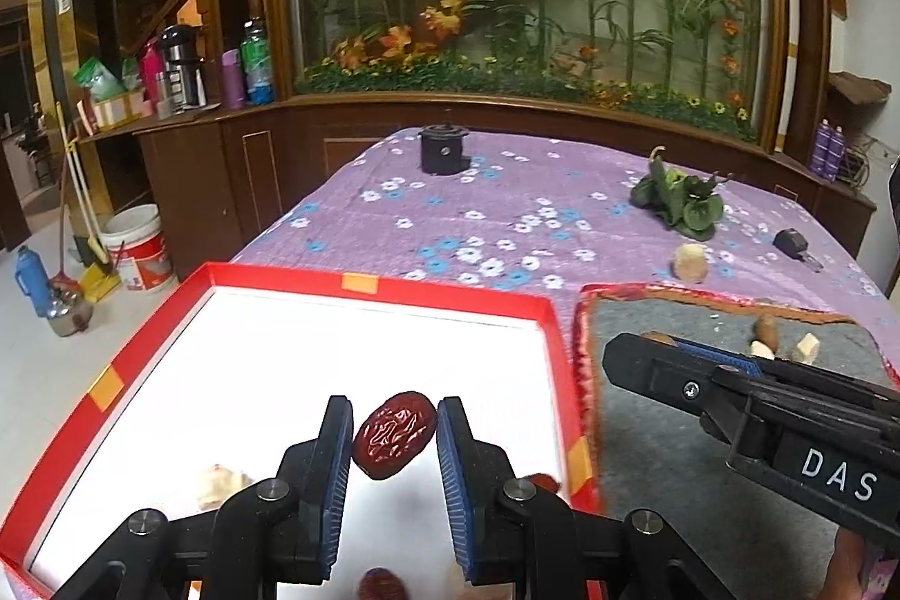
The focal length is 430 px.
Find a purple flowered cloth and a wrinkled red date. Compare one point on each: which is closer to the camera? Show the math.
Purple flowered cloth: pixel (541, 218), depth ≈ 45.2 cm
Wrinkled red date: pixel (395, 433), depth ≈ 11.3 cm
Compare the depths: 11.3 < 45.2
Answer: wrinkled red date
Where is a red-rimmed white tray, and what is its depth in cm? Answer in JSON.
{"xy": [230, 375], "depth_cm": 25.2}
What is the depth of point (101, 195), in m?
1.66
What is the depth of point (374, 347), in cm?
27.5
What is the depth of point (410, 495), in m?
0.19
